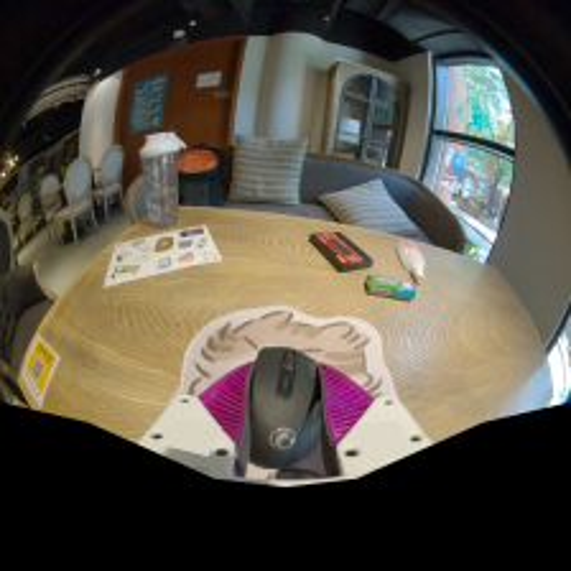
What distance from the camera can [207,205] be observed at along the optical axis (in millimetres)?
1087

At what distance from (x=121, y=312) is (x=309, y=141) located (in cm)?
263.2

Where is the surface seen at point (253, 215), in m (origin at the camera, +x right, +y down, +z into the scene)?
(-0.082, -0.175, 0.543)

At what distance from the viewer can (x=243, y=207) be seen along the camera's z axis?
1183 mm

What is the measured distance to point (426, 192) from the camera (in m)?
1.181

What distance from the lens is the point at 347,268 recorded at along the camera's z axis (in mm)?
381

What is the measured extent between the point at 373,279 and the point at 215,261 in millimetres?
263

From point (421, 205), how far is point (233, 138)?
7.236ft

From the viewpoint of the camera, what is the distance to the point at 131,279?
0.304 metres

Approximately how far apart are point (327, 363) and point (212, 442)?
18.4 centimetres

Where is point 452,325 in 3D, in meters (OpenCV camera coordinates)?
(0.287, 0.069, 0.299)

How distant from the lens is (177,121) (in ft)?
6.577

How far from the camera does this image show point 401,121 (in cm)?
163.8

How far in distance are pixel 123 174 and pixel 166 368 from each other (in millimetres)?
3631

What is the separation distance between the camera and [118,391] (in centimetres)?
16.4

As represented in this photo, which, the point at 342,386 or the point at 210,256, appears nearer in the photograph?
the point at 342,386

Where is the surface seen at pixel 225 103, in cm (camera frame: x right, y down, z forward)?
(-73.3, -220.4, 194.0)

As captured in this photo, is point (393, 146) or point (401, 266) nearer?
point (401, 266)

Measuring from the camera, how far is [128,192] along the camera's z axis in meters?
0.874

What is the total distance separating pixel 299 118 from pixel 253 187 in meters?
1.558

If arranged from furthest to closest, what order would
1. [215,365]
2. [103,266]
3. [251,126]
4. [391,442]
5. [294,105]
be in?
[251,126]
[294,105]
[103,266]
[215,365]
[391,442]

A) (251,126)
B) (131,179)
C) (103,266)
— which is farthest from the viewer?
(131,179)
